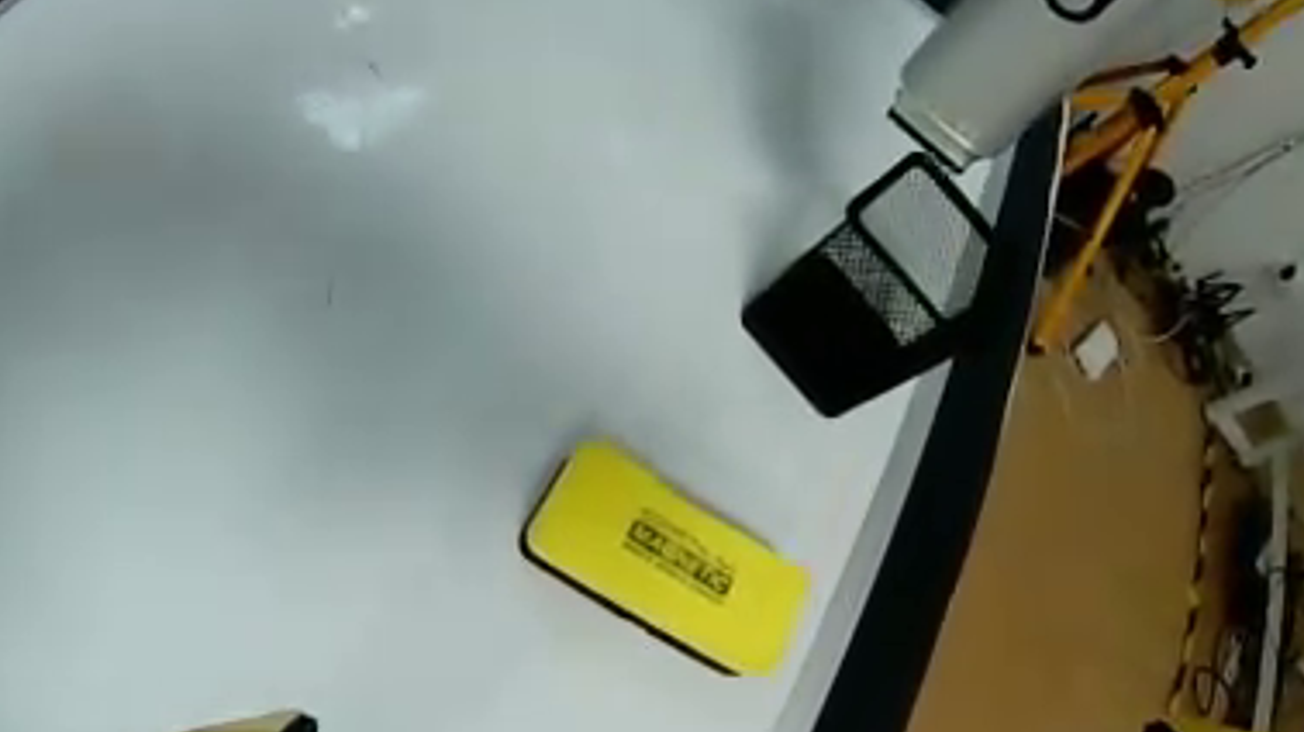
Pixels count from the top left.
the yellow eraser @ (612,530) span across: 5.0 centimetres
